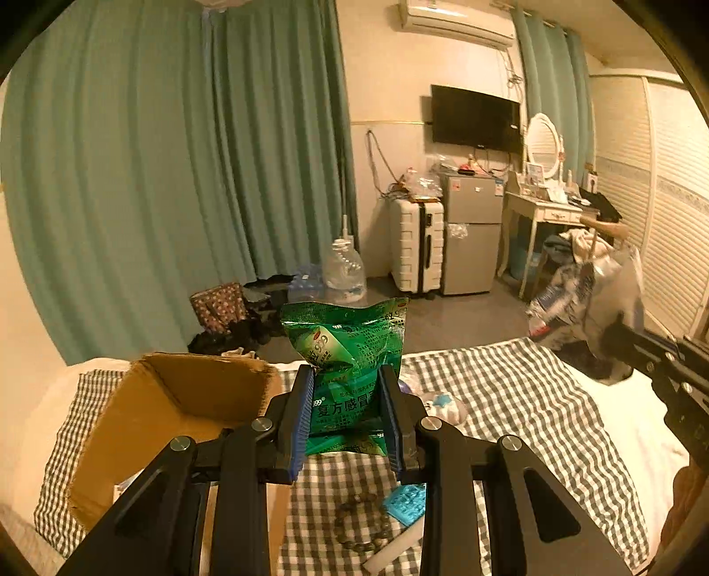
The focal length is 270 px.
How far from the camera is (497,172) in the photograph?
1577 millimetres

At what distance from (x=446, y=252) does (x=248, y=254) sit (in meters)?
1.384

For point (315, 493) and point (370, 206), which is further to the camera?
point (370, 206)

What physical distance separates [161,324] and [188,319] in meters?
0.290

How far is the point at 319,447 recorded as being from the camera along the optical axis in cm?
11.2

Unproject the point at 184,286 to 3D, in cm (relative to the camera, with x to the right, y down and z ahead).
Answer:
(-84.5, -9.4, 127.7)

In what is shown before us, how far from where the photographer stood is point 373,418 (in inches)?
4.45

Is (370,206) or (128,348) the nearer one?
(128,348)

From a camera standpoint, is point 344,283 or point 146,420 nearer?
point 146,420

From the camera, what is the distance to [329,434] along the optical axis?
115 mm

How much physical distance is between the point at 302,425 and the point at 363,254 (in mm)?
1926

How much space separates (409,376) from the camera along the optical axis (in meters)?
0.374

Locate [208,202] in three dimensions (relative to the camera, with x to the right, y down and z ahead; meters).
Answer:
(-0.853, -0.637, 1.486)

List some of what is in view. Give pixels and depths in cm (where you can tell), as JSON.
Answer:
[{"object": "open brown cardboard box", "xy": [177, 426], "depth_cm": 35.4}, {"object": "flat blue blister pack", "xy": [406, 499], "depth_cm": 25.9}, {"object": "dark beaded bracelet", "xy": [361, 530]}, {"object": "small white printed packet", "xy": [126, 485]}]

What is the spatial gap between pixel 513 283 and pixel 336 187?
1.480 metres

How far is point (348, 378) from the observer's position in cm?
11.3

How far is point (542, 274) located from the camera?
1.475 meters

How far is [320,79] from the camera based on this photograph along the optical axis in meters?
1.349
